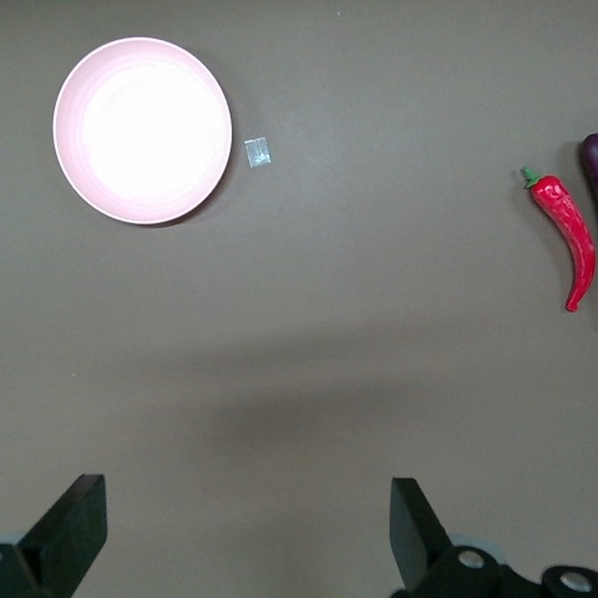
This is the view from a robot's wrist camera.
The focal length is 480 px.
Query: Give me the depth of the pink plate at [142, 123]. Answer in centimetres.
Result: 54.3
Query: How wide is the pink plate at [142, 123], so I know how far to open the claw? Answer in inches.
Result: 7.7
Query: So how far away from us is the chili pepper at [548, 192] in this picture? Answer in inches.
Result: 20.8
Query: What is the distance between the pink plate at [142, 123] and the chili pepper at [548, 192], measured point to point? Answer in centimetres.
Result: 45.9
